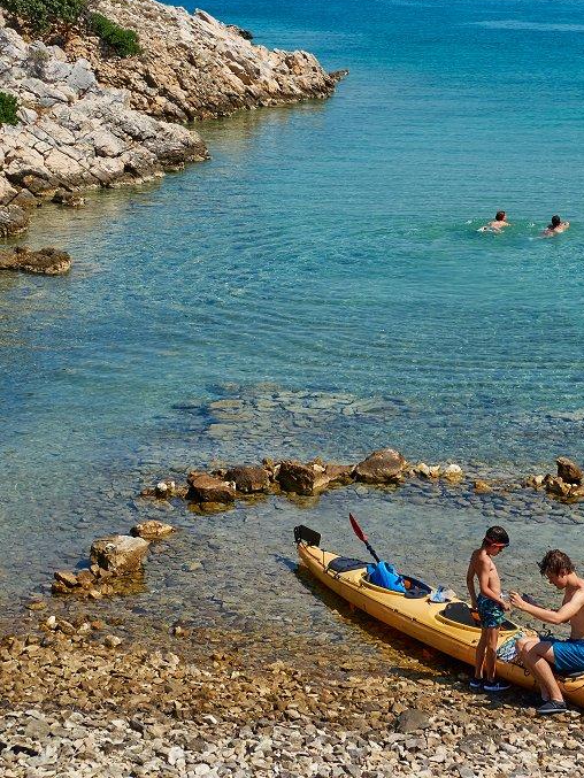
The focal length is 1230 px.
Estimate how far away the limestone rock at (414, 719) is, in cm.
1303.9
